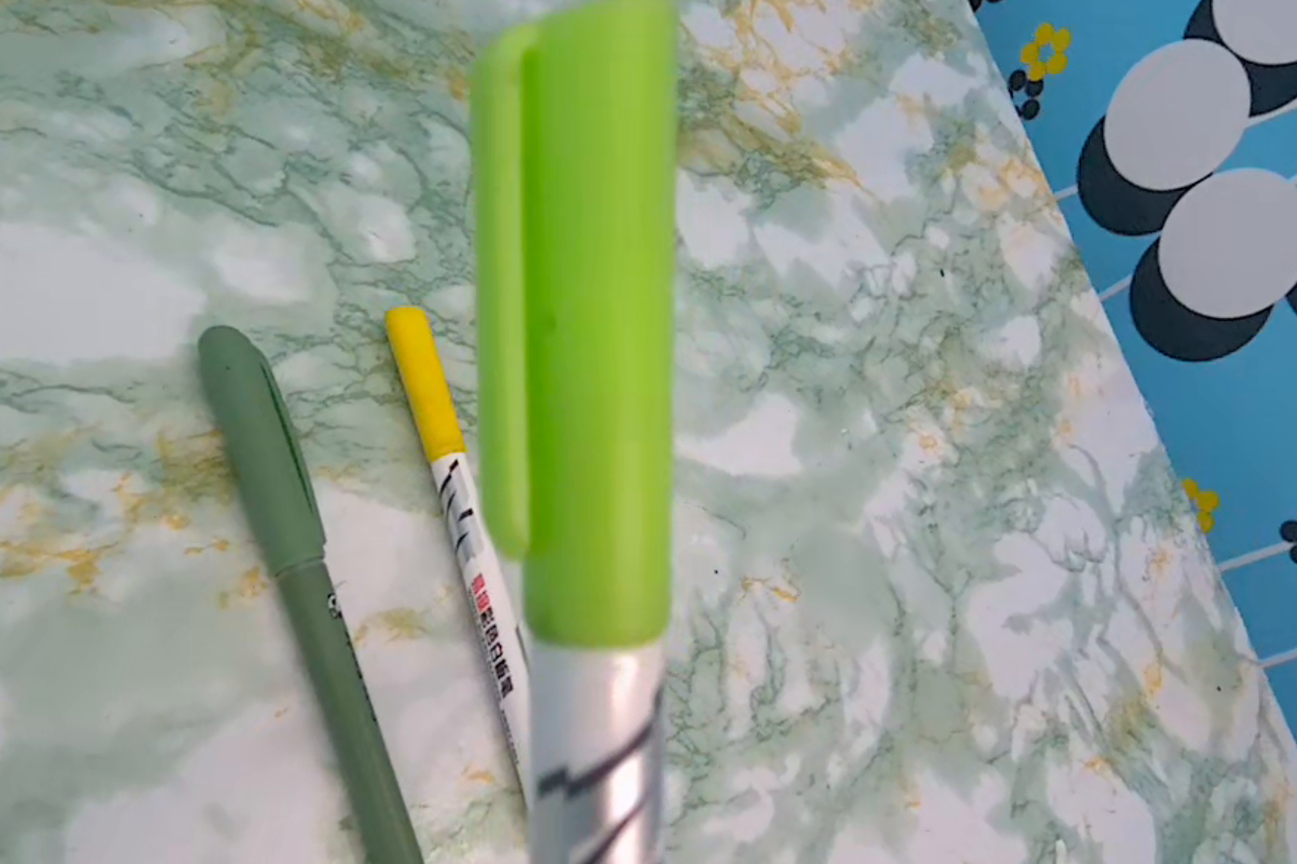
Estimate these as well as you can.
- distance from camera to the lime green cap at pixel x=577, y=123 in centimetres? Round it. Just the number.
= 6
